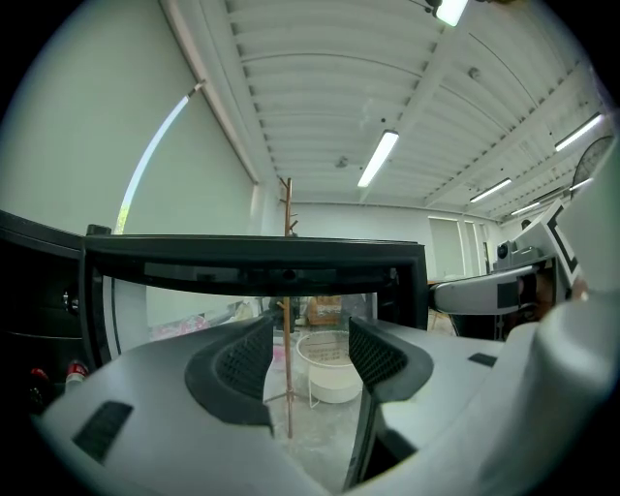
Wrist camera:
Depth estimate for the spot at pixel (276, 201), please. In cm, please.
318.8 centimeters

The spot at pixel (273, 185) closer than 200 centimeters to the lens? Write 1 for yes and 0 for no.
0

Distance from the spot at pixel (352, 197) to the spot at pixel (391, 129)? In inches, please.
76.0 inches

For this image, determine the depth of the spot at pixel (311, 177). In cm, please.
281.3 centimeters

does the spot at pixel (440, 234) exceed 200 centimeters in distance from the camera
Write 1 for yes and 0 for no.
1

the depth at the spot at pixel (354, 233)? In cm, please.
343.7 centimeters

